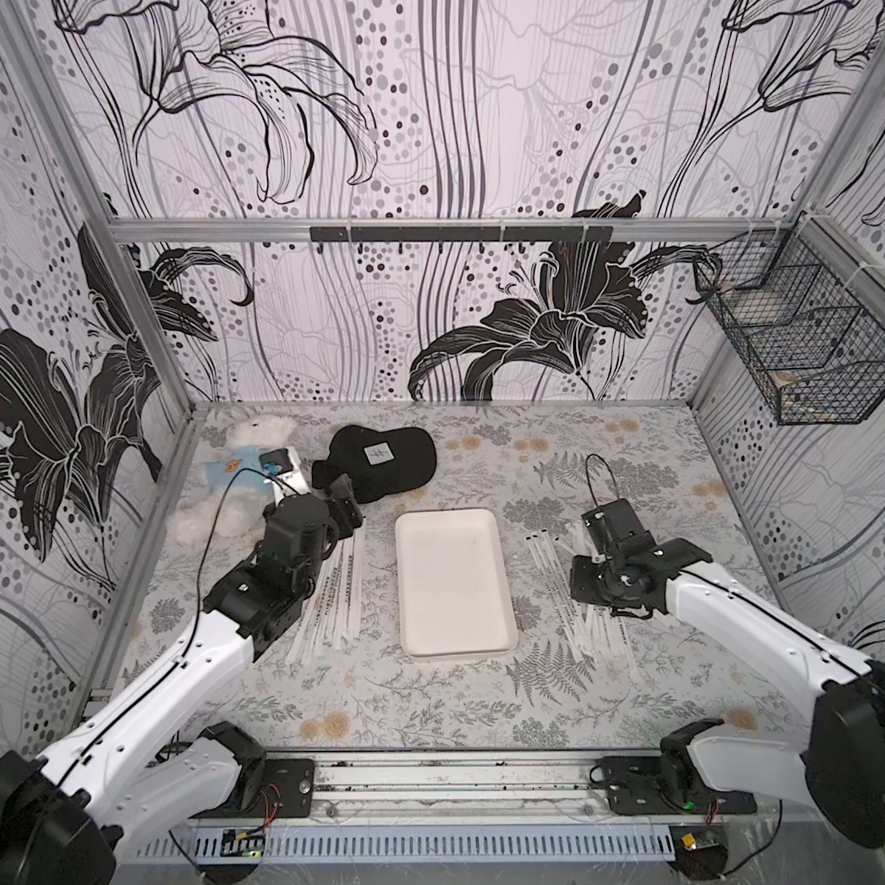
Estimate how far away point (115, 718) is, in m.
0.45
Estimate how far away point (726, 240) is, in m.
0.95
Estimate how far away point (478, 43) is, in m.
0.75
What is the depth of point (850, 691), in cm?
42.4
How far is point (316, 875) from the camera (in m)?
0.70
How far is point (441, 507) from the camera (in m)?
1.07
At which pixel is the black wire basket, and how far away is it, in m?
(807, 327), 0.906 m
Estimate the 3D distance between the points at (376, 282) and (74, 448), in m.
0.60
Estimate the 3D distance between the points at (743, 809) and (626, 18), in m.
1.08
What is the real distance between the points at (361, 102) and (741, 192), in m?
0.65
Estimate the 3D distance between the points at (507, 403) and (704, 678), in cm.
67.4
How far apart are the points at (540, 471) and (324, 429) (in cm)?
47.4
